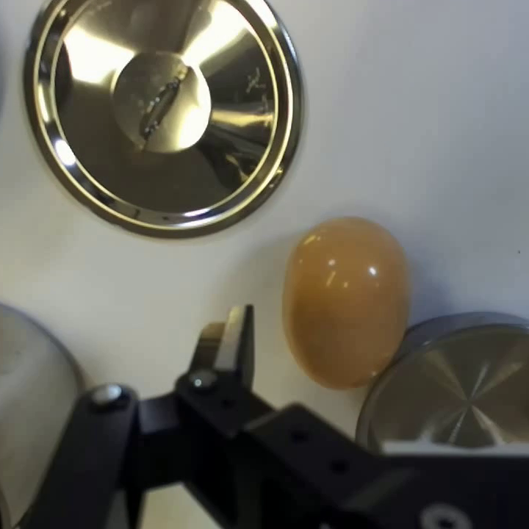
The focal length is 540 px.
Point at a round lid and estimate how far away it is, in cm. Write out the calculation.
Pixel: (164, 110)
Edge pixels: (30, 118), (299, 118)
Size in the image = 299 - 30 = 269 px
Physical size: about 9.9 cm
Distance = focal length * physical size / size in the image = 540 * 9.9 / 269 = 19.9 cm
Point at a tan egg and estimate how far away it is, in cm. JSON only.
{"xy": [346, 301], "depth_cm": 17.3}
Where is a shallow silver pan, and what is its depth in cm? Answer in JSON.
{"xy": [472, 389], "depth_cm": 20.3}
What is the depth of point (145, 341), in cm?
23.0
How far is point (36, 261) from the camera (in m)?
0.221
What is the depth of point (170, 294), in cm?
22.1
